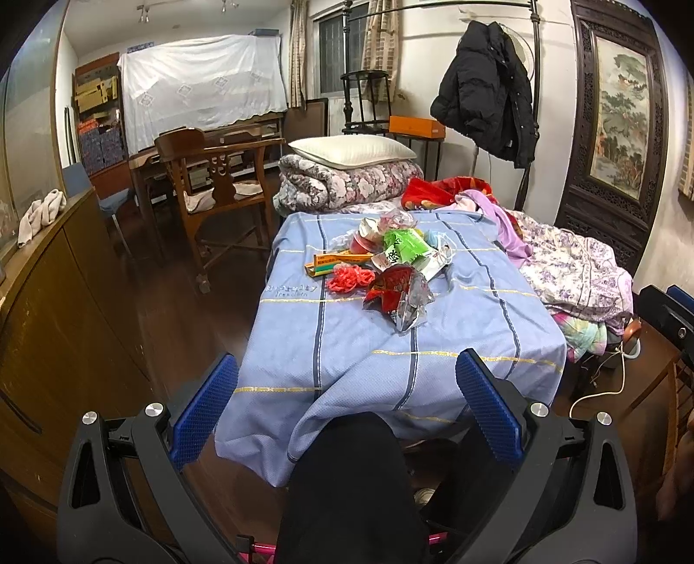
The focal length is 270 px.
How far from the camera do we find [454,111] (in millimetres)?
897

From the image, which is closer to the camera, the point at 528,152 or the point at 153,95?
the point at 528,152

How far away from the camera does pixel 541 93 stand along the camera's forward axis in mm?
1008

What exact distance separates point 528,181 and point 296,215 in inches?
54.93

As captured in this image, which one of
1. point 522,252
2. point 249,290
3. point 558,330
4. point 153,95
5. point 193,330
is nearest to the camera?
point 558,330

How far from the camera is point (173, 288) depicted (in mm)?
1246

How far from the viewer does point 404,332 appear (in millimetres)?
348

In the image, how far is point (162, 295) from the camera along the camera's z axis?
120.0cm

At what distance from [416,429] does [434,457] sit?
0.411 metres

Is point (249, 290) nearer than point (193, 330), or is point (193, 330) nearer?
point (193, 330)

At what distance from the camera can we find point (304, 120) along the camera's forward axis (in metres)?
2.690

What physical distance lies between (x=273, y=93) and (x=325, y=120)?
95.2 centimetres

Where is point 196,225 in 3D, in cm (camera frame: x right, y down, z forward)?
(-67.2, -23.1, 103.6)

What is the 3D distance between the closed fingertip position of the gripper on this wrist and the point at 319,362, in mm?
202

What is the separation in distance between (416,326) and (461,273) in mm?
163

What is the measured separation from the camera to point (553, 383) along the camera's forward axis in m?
0.326

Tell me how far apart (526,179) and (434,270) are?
127.8 centimetres

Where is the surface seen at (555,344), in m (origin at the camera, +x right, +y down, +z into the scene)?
(0.328, 0.105, 0.318)

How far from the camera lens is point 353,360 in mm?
318

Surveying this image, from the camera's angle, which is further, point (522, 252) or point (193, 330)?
point (193, 330)

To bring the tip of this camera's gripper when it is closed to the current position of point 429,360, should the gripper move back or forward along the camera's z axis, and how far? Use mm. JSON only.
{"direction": "forward", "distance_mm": 169}

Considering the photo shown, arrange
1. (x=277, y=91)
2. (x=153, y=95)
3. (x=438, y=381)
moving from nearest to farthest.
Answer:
(x=438, y=381) < (x=153, y=95) < (x=277, y=91)

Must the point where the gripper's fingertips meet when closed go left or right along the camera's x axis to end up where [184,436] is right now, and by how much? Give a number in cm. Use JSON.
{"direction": "left", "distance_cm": 5.0}

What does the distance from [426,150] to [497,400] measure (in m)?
1.878

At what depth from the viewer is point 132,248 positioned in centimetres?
163.6

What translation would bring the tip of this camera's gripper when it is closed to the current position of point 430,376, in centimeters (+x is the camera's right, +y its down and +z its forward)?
(9.8, 8.3, 16.2)

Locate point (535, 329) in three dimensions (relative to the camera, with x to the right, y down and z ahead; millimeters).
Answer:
(297, 83, 344)
